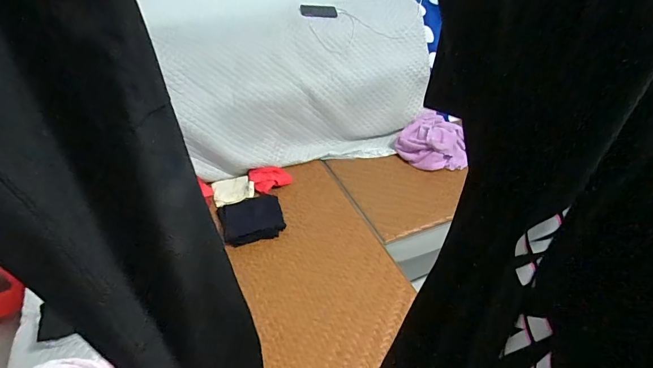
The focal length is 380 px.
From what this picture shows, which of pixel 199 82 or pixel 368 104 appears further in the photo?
pixel 368 104

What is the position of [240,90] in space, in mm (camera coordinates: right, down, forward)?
(-336, -365, 1476)

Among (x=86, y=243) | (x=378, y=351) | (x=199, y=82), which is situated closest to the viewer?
(x=86, y=243)

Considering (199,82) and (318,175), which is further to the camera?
(318,175)

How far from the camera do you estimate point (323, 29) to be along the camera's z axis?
1.574m

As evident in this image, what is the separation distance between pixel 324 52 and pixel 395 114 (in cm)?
44.9

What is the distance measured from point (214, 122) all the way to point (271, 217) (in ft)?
1.449

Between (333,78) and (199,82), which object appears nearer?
(199,82)

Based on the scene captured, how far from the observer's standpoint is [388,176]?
1.609 metres

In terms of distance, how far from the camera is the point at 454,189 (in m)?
1.493

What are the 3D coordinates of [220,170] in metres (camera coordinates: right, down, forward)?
(-0.440, -0.058, 1.568)

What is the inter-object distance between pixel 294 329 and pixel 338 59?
110.9 centimetres

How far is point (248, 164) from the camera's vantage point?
1.596 metres

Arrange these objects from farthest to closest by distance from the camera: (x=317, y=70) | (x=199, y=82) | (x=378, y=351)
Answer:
(x=317, y=70) > (x=199, y=82) > (x=378, y=351)

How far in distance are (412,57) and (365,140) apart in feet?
1.462

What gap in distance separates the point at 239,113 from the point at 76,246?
1.310 metres

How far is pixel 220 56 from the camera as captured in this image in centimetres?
137.9

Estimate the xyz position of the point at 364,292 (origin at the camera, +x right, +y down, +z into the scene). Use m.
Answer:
(0.116, 0.328, 1.139)

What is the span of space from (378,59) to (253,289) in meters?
1.144

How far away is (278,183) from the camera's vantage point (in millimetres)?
1557

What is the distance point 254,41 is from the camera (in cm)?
141.7

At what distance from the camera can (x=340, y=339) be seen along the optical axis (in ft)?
3.362

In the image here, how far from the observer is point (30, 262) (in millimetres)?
243
